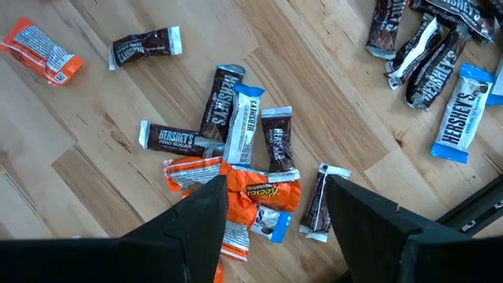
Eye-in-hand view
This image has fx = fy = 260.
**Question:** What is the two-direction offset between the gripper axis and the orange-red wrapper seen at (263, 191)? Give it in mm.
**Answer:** left 3 and down 79

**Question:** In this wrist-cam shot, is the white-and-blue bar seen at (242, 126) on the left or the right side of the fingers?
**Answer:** left

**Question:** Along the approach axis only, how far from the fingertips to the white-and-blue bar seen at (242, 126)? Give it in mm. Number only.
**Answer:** 145

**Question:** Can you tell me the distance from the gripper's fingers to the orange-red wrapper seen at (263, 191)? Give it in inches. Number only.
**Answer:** 5.9

